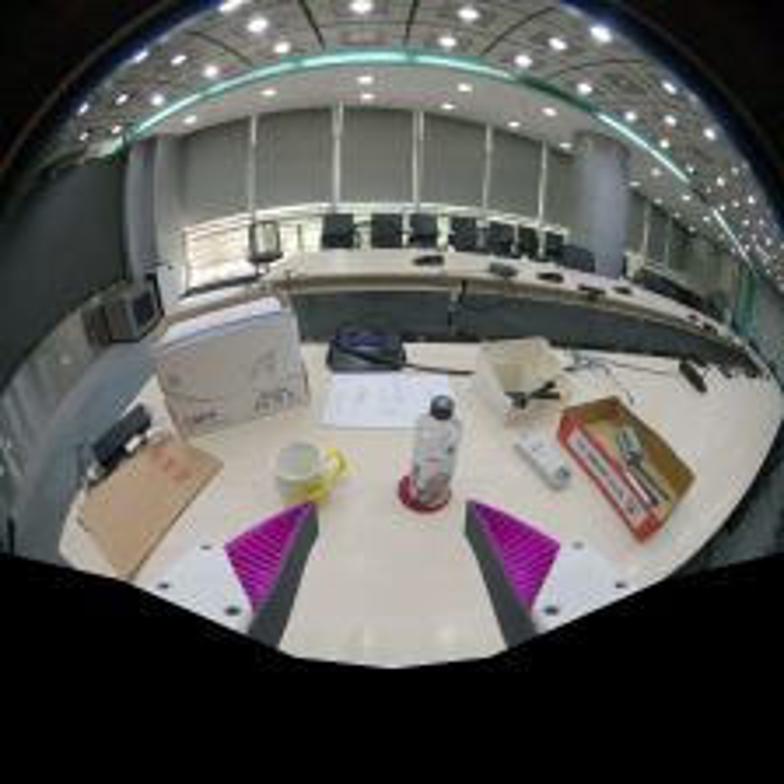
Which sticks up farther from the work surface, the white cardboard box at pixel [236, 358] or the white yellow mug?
The white cardboard box
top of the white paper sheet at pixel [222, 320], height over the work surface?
About 22.9 centimeters
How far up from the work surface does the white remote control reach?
About 2.2 centimeters
